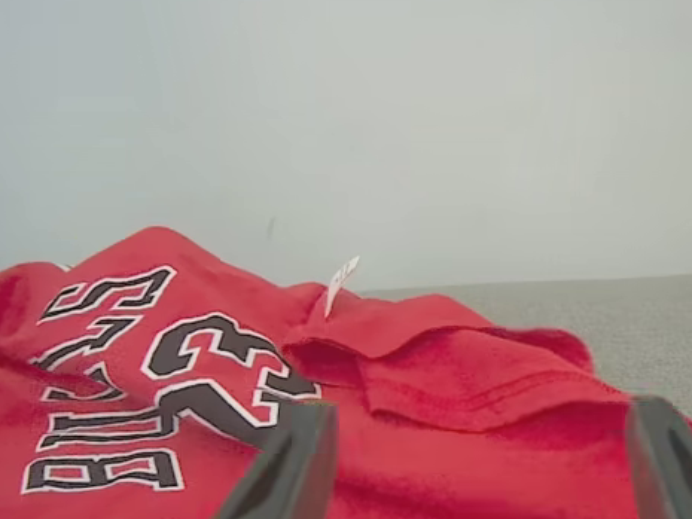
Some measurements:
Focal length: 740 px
Looking at this photo, what's the depth of the point at (377, 439)? [inches] Digits only.
11.8
Give me the range from the camera to the point at (118, 347). [inches] Digits only.
13.9
Okay, how far behind the point at (447, 11) does the point at (243, 205) sit? [inches] Digits only.
3.7
Is the point at (226, 292) located more distant from the camera compared to the point at (503, 259)? Reply YES or NO.
NO
Give me the range from the camera to the point at (8, 415). [inches] Digits only.
14.6
